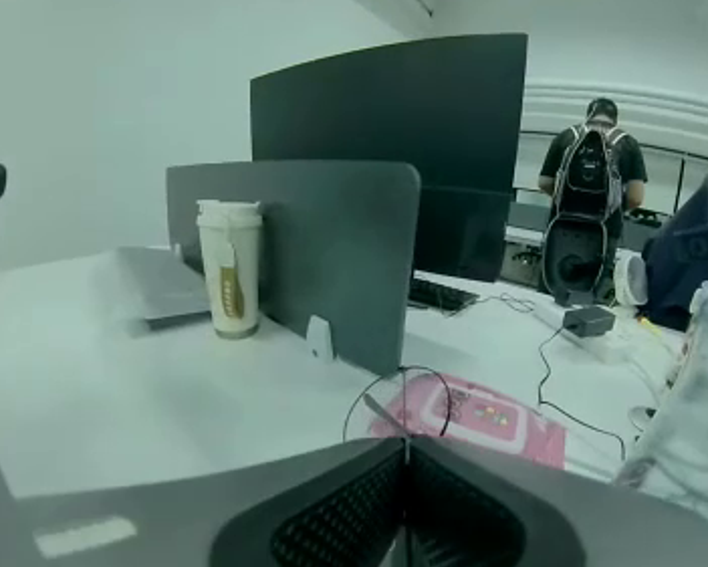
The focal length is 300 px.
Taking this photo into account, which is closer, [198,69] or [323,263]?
[323,263]

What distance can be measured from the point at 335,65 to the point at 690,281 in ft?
3.130

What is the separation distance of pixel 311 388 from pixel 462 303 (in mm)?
403

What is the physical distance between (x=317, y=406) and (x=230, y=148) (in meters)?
1.925

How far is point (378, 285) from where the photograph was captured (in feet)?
1.078

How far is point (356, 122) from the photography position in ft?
1.641

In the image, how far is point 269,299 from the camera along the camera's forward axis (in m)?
0.502

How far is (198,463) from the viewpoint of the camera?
240 millimetres

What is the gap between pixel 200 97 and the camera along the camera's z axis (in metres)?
1.593

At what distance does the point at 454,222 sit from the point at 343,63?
351mm

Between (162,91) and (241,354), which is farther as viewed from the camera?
(162,91)

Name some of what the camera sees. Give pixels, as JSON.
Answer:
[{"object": "thin-rimmed glasses", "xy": [400, 402]}]

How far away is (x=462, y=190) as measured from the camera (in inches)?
16.51

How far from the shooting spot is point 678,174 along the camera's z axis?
1927mm

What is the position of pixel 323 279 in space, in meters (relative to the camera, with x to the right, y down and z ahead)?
(-0.039, -0.005, 0.390)

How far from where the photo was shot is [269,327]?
491 millimetres

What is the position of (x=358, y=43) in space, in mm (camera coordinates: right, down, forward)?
(-37, -2133, 2320)

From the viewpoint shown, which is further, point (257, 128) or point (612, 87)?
point (612, 87)
